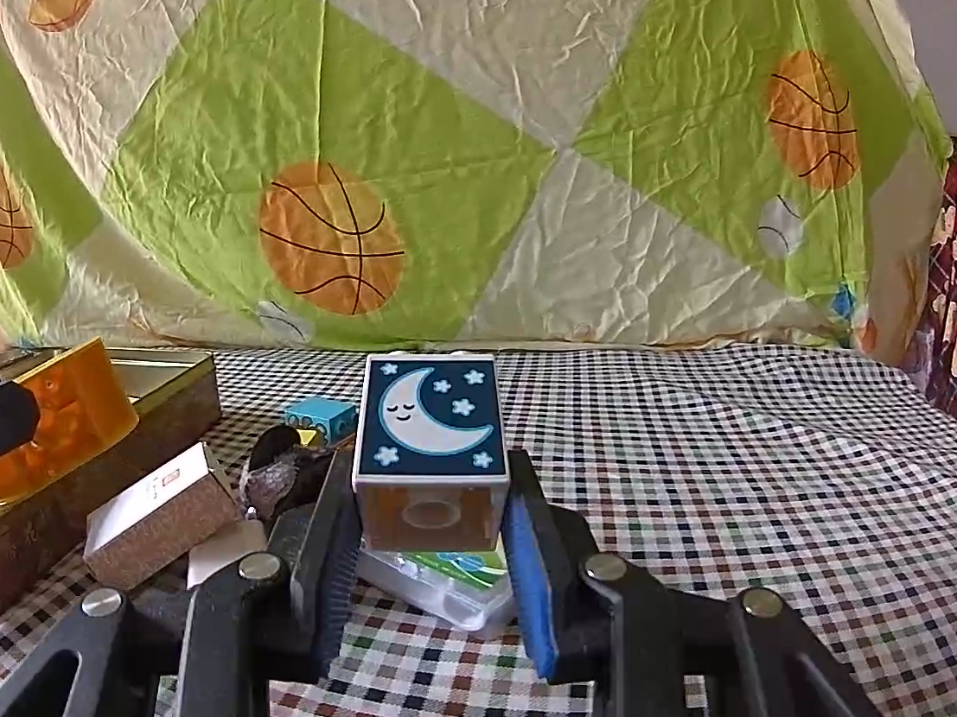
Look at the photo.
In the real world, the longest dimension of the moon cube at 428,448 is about 5 centimeters.
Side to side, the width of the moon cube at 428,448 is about 3 centimeters.
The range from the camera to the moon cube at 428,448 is 11 centimeters.
